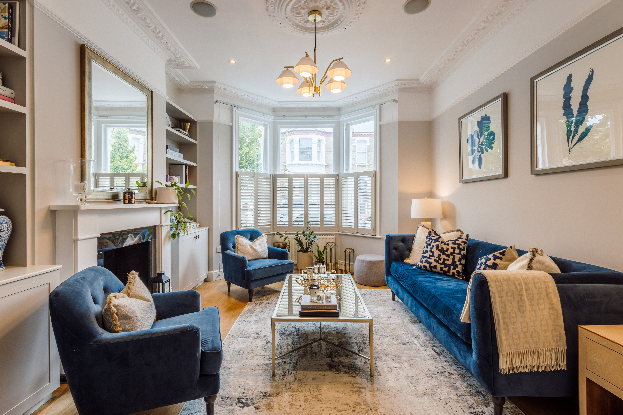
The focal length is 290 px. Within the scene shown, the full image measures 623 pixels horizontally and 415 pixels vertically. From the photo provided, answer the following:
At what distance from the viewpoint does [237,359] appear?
2.26m

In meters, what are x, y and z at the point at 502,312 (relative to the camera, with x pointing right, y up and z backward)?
(1.04, -0.58, -1.58)

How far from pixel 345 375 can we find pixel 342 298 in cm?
61

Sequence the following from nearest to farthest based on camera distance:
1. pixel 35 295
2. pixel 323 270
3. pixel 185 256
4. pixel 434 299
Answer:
pixel 35 295, pixel 434 299, pixel 323 270, pixel 185 256

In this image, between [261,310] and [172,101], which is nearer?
[261,310]

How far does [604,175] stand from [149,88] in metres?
4.00

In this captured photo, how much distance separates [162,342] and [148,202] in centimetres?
207

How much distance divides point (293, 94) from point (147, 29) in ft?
7.99

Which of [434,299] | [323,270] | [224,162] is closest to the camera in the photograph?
[434,299]

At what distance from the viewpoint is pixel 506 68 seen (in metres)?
2.83

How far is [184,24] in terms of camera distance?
3.01m

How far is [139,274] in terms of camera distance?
3.02 meters

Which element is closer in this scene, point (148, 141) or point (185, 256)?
point (148, 141)

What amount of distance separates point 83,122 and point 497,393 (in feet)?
10.9

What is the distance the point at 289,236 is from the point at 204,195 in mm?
1700

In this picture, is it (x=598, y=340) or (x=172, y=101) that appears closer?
(x=598, y=340)

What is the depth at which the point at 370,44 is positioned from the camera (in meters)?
3.42

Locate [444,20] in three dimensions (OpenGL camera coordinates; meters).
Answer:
(1.36, 1.92, -2.97)

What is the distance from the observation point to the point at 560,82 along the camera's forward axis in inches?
85.8

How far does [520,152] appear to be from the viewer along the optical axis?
8.68 feet

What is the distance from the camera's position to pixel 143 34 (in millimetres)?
3039

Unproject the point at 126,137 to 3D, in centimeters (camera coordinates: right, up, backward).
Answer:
(-173, 65, -271)

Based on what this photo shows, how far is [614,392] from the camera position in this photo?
131cm
